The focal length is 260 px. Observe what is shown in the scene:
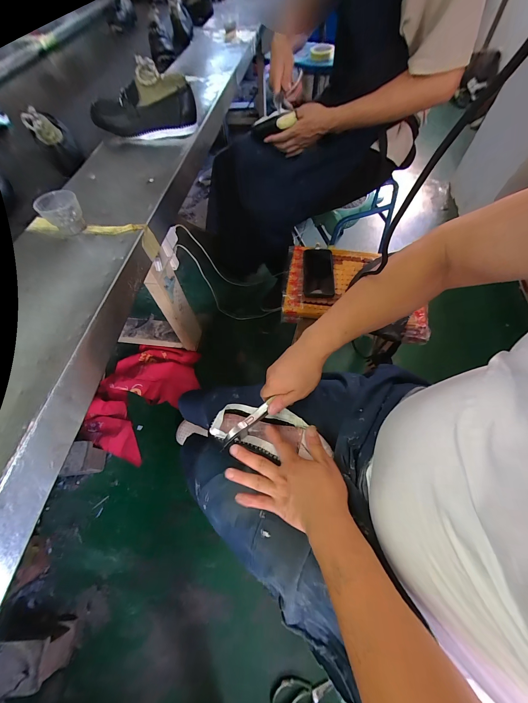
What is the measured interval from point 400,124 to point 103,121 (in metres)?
0.711

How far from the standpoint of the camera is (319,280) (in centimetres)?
125.5

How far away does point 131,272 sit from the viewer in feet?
1.403

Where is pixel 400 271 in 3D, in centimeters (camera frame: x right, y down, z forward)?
(18.1, -10.6, 34.4)

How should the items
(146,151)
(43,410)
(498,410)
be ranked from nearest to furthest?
1. (498,410)
2. (43,410)
3. (146,151)

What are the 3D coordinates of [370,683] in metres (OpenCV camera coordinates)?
(0.088, 0.274, 0.214)

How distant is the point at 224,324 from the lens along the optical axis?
1149 mm

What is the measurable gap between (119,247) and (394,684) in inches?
24.04

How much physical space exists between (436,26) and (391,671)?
35.45 inches

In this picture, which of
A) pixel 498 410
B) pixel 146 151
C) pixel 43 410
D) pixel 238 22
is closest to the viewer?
pixel 498 410

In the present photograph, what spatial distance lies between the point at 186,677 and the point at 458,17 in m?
1.569

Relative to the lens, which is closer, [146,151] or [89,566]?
[146,151]

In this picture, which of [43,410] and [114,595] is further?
[114,595]

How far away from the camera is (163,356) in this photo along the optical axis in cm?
105.8

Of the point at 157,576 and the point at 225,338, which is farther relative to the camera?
the point at 225,338

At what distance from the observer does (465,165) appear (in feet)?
4.335

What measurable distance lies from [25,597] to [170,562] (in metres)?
0.394

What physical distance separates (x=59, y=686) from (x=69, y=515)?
37.1 centimetres

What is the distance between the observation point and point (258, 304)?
3.702ft

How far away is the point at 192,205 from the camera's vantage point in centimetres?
138.4

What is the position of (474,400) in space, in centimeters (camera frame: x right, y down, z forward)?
(21.1, 4.9, 26.2)

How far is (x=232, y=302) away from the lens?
1.100 meters

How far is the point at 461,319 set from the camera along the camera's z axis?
3.651ft
